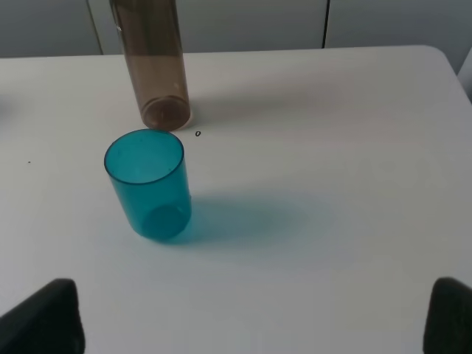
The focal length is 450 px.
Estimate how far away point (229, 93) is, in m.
0.604
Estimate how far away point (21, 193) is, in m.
0.489
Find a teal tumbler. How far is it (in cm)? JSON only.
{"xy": [144, 161], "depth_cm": 44.1}
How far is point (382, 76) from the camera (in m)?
0.622
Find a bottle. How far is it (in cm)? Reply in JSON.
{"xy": [146, 22], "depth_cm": 46.1}
